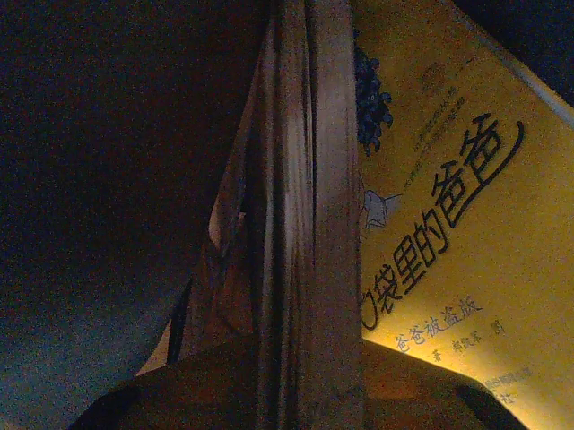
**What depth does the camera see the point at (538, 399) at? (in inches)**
3.6

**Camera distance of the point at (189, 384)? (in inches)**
2.7

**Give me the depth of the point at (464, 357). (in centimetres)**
11.0

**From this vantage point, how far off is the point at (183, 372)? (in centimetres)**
7.0

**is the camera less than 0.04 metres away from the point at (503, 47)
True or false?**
false

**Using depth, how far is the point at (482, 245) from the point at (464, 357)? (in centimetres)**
3.6

